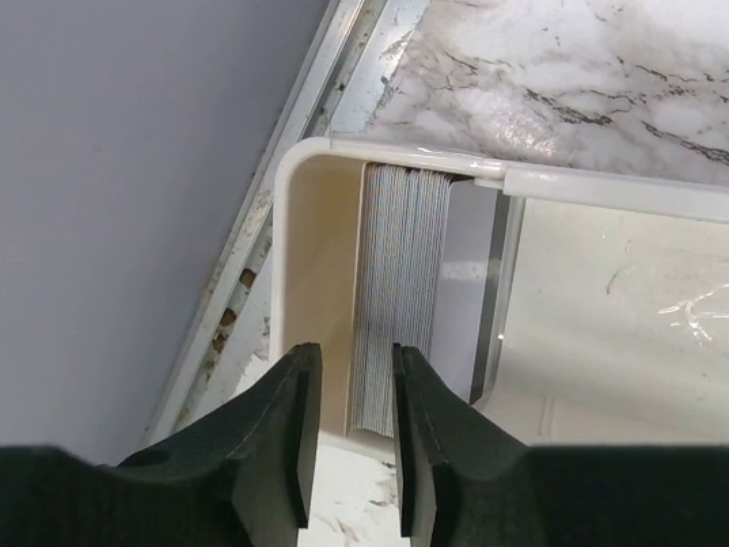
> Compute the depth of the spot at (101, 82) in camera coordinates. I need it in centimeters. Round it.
Close to 17 centimeters.
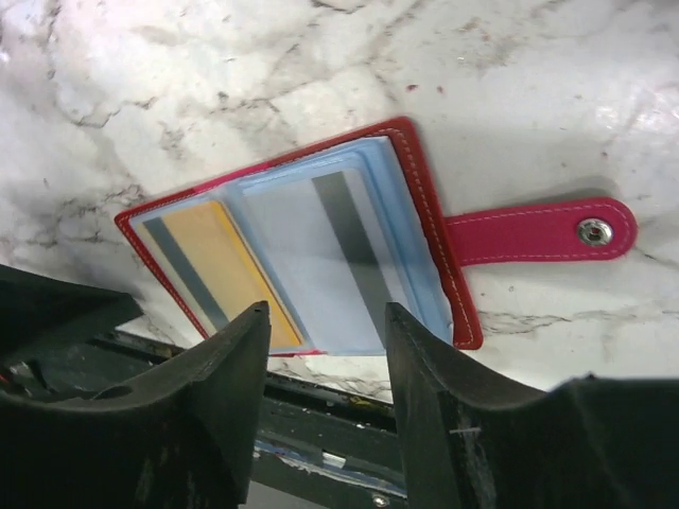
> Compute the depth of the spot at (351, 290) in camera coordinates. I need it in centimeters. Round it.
Close to 18 centimeters.
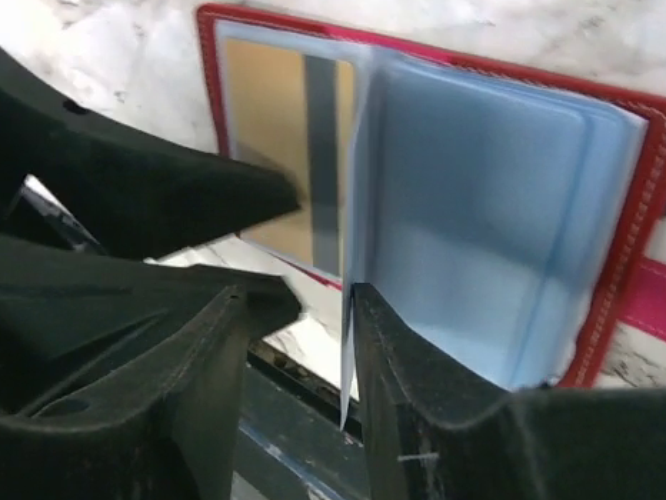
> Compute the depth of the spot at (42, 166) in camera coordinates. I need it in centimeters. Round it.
Close to 19 centimeters.
